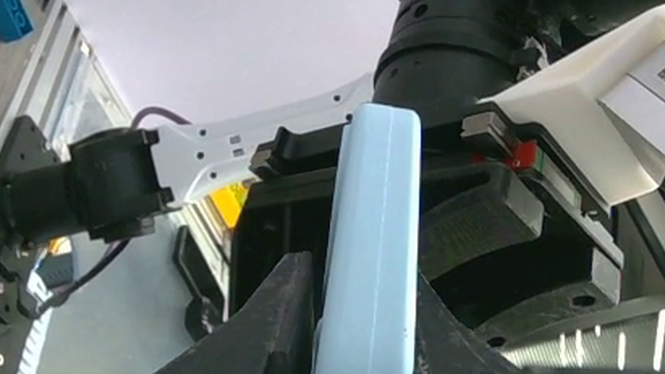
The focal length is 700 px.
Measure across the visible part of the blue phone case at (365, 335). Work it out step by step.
True span: about 1.2 cm
Opposite edges: (317, 330), (414, 341)
Span in pixels = sqrt((414 - 317)^2 + (341 - 330)^2) = 98 px
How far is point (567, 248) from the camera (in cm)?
20.2
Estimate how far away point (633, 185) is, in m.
0.190
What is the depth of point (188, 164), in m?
0.554
